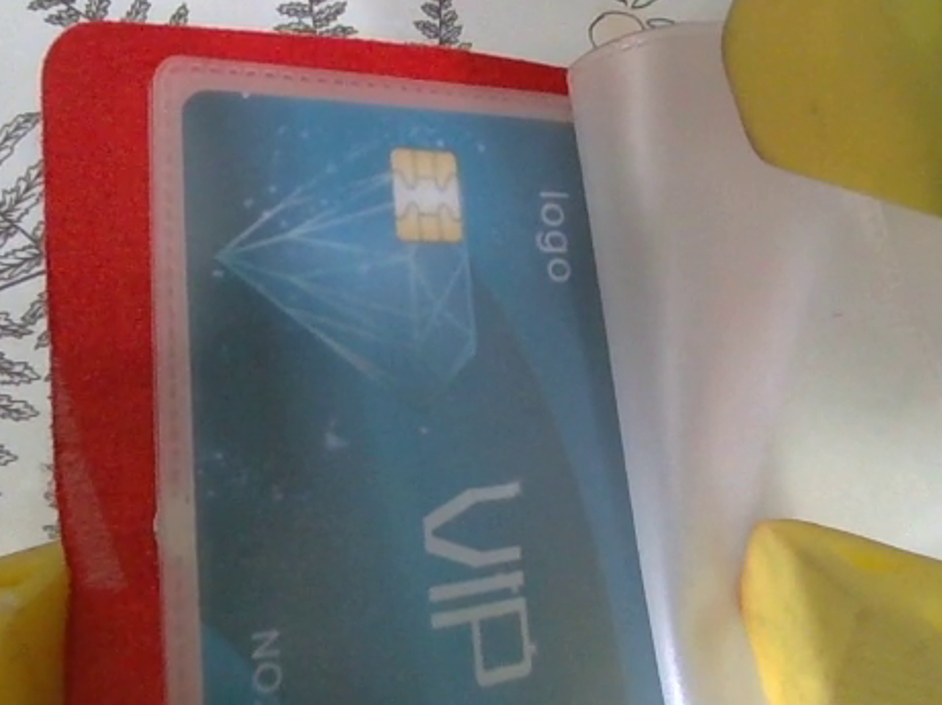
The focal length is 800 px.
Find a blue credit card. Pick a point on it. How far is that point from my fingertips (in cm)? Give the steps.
Where the fingertips would meet: pixel (434, 568), depth ≈ 9.4 cm
Blue credit card: pixel (424, 593), depth ≈ 8.4 cm
Forward = object depth − fingertip depth = 8.4 − 9.4 = -1.0 cm
Right of the fingertips ≈ -0.1 cm
Down from the fingertips ≈ -0.1 cm
Distance = √(forward² + right² + down²) = √((-1.0)² + (-0.1)² + (-0.1)²) = 1.0 cm
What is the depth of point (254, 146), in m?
0.09
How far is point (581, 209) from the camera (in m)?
0.10
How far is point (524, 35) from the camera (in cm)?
11.7
